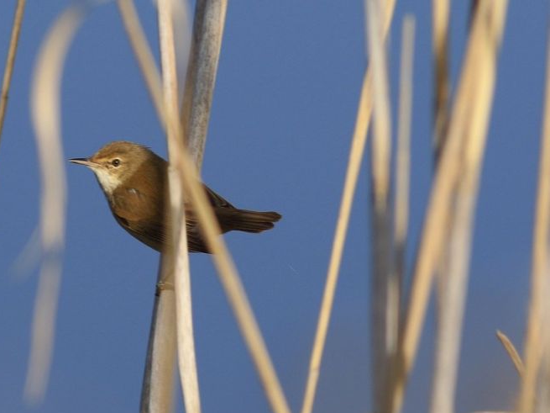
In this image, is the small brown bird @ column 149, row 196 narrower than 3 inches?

Yes.

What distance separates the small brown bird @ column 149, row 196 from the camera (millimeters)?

843 millimeters.

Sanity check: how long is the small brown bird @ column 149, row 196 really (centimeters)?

12 centimeters.

